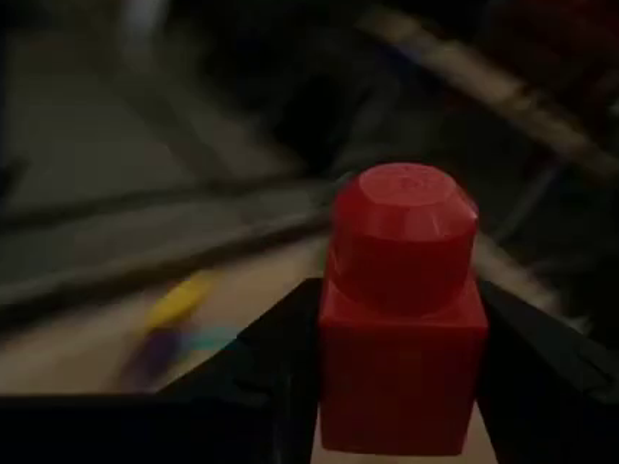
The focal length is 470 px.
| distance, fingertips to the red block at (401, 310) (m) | 0.03 |
